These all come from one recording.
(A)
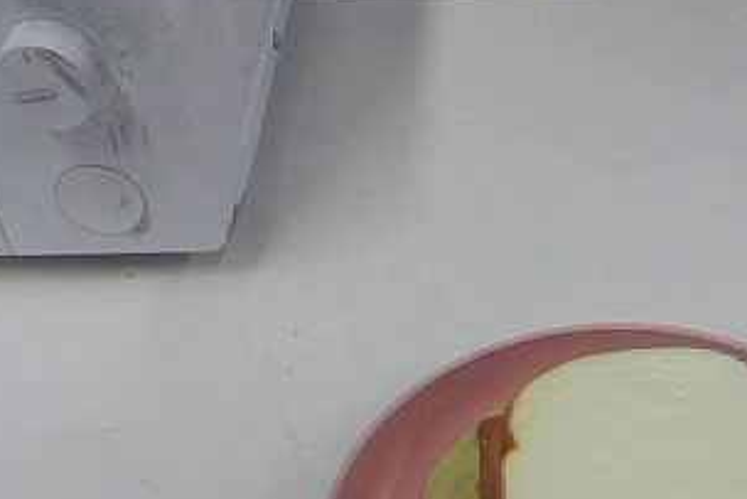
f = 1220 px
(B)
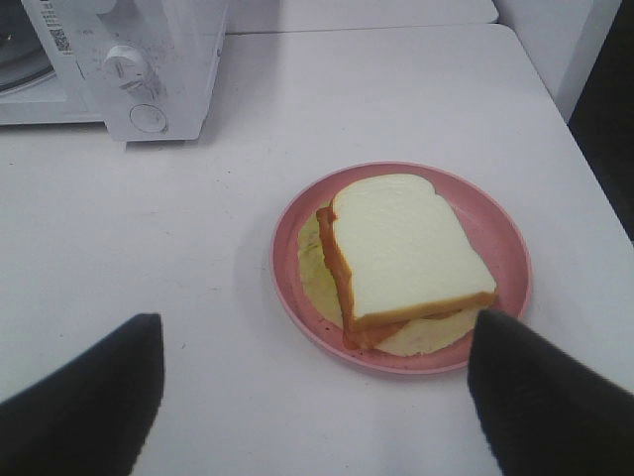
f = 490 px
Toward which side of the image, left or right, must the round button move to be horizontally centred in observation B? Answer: right
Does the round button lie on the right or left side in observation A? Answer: left
